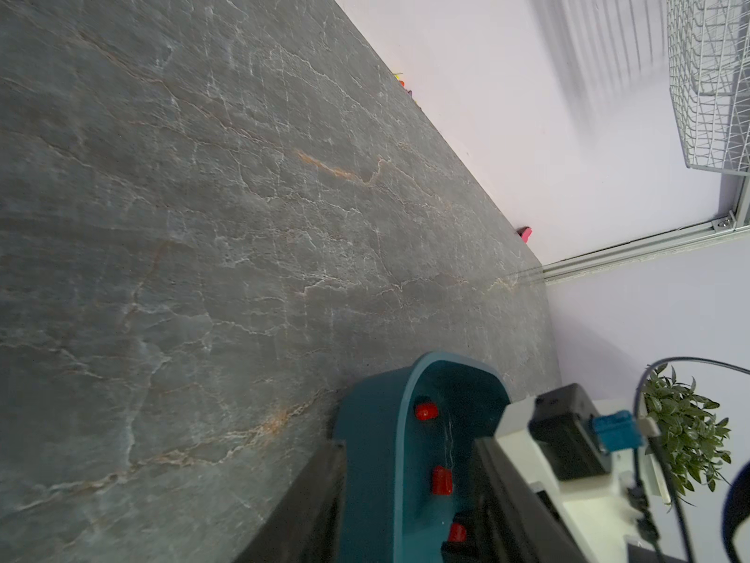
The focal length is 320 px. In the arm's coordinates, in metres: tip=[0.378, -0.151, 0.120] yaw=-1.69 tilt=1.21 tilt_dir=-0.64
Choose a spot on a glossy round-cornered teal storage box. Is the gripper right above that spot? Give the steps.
Glossy round-cornered teal storage box: at (397, 491)
Where the gripper would land: (228, 455)
Gap right in the picture ≈ 0.041 m
Gap up in the picture ≈ -0.013 m
Picture right, in the arm's axes = (cos(yaw), sin(yaw)) = (cos(-1.69), sin(-1.69)) = (-0.119, -0.993)
Picture up, in the arm's axes = (-sin(yaw), cos(yaw)) = (0.993, -0.119)
Move = gap right * picture right + gap up * picture up = 0.041 * (-0.119, -0.993) + (-0.013) * (0.993, -0.119) = (-0.018, -0.039) m
Target = tip + move = (0.378, -0.151) + (-0.018, -0.039) = (0.360, -0.190) m
Distance to move = sqrt((-0.018)^2 + (-0.039)^2) = 0.043 m
Lined up (within 0.02 m)? 0.043 >= 0.02, so no
